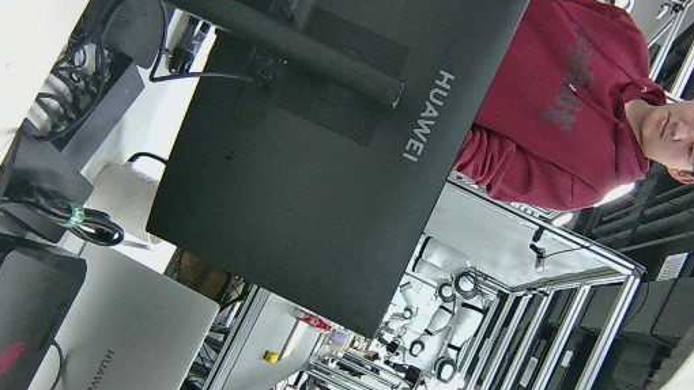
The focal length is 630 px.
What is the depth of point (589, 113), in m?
1.46
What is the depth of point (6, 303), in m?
0.67
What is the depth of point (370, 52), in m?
0.72
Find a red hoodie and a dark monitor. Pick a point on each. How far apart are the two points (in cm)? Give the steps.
Red hoodie: pixel (551, 143), depth ≈ 144.9 cm
Dark monitor: pixel (304, 184), depth ≈ 74.2 cm
Gap in the image plane ≈ 49.0 cm
Depth gap = 144.9 − 74.2 = 70.7 cm
Total distance = √(gap in the image plane² + depth gap²) = √(49.0² + 70.7²) = 86.0 cm
